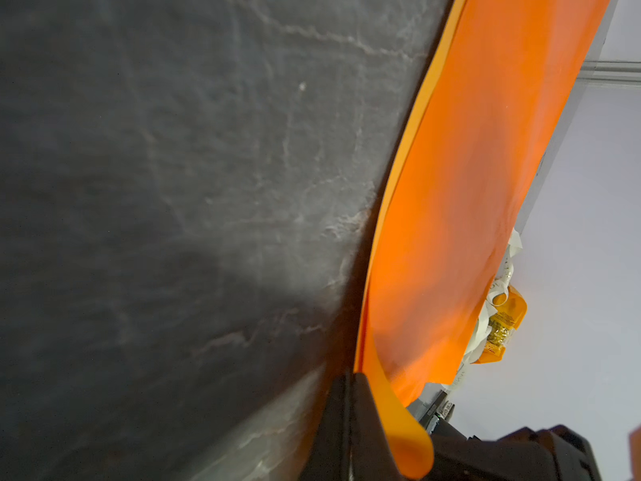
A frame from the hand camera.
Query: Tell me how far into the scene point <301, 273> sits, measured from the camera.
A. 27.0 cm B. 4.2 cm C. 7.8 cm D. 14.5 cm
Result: C
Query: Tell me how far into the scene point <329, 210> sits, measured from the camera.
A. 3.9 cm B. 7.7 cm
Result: B
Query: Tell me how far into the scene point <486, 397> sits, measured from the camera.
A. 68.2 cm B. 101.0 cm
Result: A
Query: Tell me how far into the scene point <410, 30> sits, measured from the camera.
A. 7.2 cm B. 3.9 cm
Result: A
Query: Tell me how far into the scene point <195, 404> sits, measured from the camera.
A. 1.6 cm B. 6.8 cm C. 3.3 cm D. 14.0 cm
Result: B
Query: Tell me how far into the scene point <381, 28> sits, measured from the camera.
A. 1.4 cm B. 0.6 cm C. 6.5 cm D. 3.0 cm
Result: C
